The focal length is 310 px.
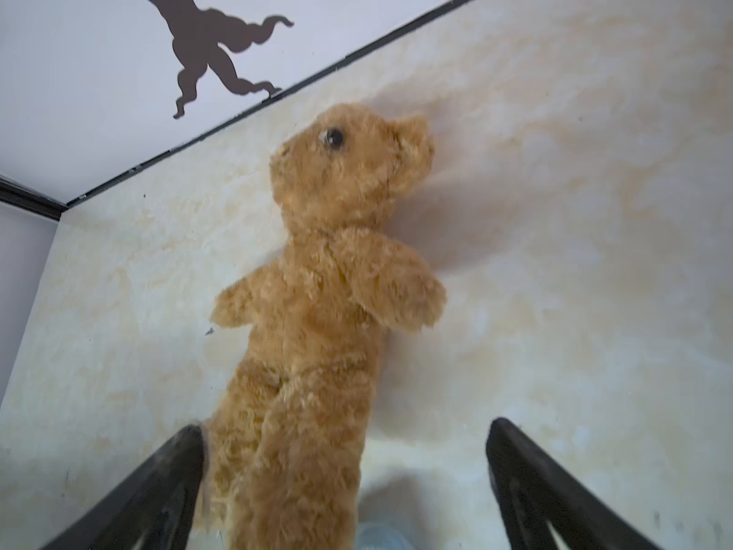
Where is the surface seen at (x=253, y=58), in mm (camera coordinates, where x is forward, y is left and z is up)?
(405, 158, 282)

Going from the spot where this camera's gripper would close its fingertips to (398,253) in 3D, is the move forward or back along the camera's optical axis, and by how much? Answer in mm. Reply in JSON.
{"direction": "forward", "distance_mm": 87}

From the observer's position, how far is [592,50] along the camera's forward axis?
25.8cm

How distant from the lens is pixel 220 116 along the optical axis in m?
0.479

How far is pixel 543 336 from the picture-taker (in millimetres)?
223

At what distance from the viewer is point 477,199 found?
0.872 feet

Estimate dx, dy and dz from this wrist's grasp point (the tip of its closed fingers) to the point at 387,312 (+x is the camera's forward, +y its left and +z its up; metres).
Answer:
(0.085, -0.020, 0.026)

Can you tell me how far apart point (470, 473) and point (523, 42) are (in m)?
0.340

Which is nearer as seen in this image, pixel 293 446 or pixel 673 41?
pixel 293 446

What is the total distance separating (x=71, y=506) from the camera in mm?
374

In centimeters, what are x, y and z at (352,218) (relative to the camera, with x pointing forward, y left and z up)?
(23.2, 1.1, 4.1)

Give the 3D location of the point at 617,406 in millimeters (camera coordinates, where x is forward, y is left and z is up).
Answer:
(200, -149, -73)

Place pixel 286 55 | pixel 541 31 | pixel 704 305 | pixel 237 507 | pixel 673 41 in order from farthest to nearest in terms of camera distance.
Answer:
pixel 286 55
pixel 541 31
pixel 673 41
pixel 704 305
pixel 237 507

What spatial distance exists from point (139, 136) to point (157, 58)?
0.536ft

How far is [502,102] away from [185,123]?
48.6 centimetres

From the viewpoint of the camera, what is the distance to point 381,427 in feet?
0.822

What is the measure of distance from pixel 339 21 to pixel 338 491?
453 millimetres

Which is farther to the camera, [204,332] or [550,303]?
[204,332]

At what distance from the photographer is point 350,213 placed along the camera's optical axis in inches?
9.07

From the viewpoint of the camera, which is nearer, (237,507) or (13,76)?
(237,507)

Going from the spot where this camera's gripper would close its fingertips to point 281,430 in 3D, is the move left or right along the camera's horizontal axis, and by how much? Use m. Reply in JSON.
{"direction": "left", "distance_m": 0.042}

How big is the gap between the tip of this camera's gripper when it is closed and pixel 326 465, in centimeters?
9.1

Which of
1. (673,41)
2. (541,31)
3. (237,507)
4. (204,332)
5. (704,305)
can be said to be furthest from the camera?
(204,332)

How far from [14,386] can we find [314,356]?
695mm

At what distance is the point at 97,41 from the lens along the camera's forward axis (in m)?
0.375

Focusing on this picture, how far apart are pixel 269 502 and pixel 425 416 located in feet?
0.408

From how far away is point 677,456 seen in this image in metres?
0.186
